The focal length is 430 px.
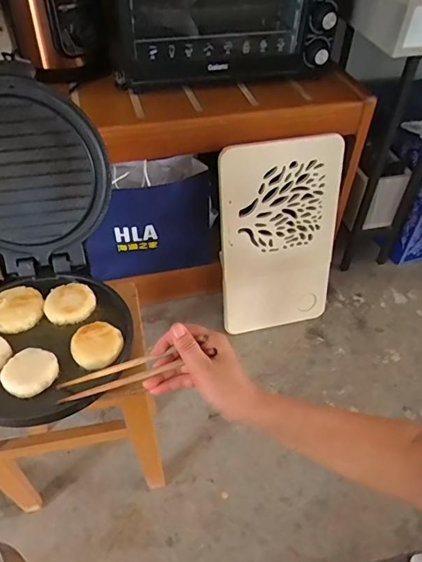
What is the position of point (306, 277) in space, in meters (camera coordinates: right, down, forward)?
(0.261, -0.006, 1.173)

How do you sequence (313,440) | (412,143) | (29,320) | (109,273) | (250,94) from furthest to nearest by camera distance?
(412,143) → (109,273) → (250,94) → (29,320) → (313,440)

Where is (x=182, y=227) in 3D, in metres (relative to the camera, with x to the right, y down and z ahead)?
(-0.074, -0.133, 1.097)

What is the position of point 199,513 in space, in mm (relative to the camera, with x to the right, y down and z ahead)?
(-24, 490, 867)

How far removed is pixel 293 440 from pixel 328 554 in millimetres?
566

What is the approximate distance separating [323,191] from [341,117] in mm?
165

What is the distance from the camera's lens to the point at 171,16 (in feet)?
3.909

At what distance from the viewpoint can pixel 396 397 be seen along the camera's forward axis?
1091mm

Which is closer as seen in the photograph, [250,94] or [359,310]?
[250,94]

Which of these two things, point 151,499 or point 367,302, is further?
point 367,302

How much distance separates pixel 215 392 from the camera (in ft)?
1.366

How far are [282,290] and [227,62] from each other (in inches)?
22.19

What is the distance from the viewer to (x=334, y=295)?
1327 mm

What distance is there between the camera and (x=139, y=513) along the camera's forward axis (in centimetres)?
85.7

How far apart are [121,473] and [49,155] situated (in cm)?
66.9

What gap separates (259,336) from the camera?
1.222 metres

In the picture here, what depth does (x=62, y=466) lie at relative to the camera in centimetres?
92.0

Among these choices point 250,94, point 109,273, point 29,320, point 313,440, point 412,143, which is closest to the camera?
point 313,440

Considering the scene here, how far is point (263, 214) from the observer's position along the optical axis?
104.5cm

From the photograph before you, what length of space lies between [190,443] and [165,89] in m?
0.789

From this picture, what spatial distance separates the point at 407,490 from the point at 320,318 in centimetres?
85.6

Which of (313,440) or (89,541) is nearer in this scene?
(313,440)

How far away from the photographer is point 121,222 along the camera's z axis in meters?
1.013
